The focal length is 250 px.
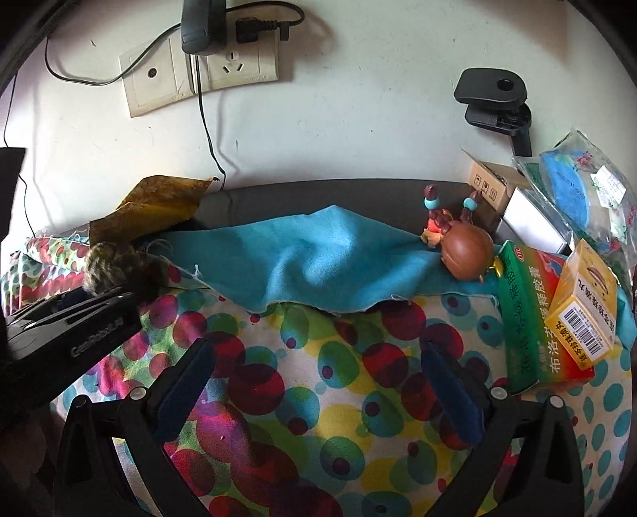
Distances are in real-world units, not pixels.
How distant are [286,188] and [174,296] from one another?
6.49 inches

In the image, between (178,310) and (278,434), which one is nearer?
(278,434)

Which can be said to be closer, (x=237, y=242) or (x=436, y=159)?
(x=237, y=242)

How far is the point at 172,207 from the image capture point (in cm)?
17.2

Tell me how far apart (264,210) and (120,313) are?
0.559 ft

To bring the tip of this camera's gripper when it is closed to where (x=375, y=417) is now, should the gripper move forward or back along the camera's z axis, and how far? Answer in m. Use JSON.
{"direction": "back", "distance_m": 0.035}

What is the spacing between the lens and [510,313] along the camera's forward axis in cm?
12.6

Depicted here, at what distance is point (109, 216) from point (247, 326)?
0.397 feet

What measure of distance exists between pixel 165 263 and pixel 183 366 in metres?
0.104

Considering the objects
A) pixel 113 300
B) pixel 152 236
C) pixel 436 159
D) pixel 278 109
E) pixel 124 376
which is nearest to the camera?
pixel 113 300

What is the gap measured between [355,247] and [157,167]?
251 mm

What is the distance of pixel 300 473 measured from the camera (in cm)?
8.6

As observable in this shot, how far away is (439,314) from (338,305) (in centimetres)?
6.9

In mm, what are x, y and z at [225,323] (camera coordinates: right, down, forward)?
(-58, 34, 145)

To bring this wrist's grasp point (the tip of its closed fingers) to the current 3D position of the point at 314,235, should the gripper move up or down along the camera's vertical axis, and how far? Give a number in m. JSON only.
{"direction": "up", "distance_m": 0.059}

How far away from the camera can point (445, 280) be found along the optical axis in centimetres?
15.9

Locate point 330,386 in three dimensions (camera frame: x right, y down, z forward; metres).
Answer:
(0.006, 0.057, 0.110)

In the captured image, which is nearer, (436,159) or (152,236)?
(152,236)

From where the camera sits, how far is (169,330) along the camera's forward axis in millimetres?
139

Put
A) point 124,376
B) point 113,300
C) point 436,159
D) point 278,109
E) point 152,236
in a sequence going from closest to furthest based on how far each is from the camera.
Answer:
1. point 113,300
2. point 124,376
3. point 152,236
4. point 278,109
5. point 436,159

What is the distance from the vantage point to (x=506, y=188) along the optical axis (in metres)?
0.219

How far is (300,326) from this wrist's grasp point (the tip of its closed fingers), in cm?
1.2

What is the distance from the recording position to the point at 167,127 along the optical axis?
0.642 ft

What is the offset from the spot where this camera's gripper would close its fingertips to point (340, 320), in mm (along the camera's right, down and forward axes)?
(12, -7, 12)

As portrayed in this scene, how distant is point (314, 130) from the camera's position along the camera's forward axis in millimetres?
228

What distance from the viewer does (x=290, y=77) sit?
0.182 meters

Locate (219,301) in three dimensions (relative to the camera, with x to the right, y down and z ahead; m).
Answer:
(-0.067, 0.021, 0.156)
